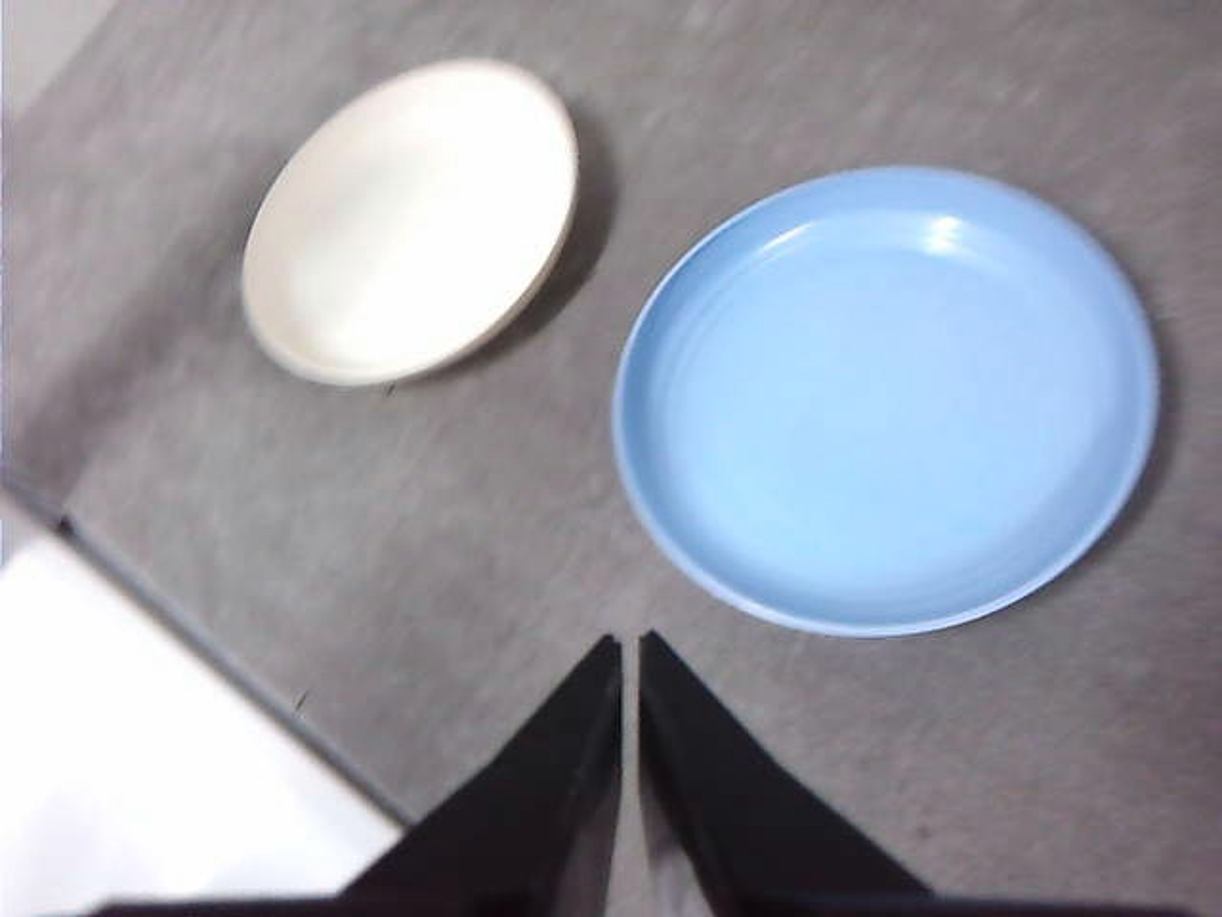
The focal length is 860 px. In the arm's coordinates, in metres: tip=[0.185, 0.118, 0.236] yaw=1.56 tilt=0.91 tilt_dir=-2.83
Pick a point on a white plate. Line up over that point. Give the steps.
White plate: pixel (411, 218)
Going straight down, the gripper lands at: (853, 807)
Gap right in the picture ≈ -0.205 m
Gap up in the picture ≈ 0.308 m
Picture right, in the arm's axes = (cos(yaw), sin(yaw)) = (cos(1.56), sin(1.56)) = (0.011, 1.000)
Picture up, in the arm's axes = (-sin(yaw), cos(yaw)) = (-1.000, 0.011)
Move = gap right × picture right + gap up × picture up = -0.205 × (0.011, 1.000) + 0.308 × (-1.000, 0.011) = (-0.310, -0.202) m
New position = tip + move = (0.185, 0.118) + (-0.310, -0.202) = (-0.125, -0.084) m
Distance to move = √((-0.310)² + (-0.202)²) = 0.370 m
Lined up before moving (within 0.02 m)? 0.370 ≥ 0.02, so no
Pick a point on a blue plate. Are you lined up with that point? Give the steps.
Blue plate: pixel (888, 400)
Going straight down, the gripper lands at: (853, 807)
Gap right in the picture ≈ 0.032 m
Gap up in the picture ≈ 0.152 m
Picture right, in the arm's axes = (cos(yaw), sin(yaw)) = (cos(1.56), sin(1.56)) = (0.011, 1.000)
Picture up, in the arm's axes = (-sin(yaw), cos(yaw)) = (-1.000, 0.011)
Move = gap right × picture right + gap up × picture up = 0.032 × (0.011, 1.000) + 0.152 × (-1.000, 0.011) = (-0.152, 0.034) m
New position = tip + move = (0.185, 0.118) + (-0.152, 0.034) = (0.033, 0.152) m
Distance to move = √((-0.152)² + 0.034²) = 0.156 m
Lined up (within 0.02 m)? 0.156 ≥ 0.02, so no
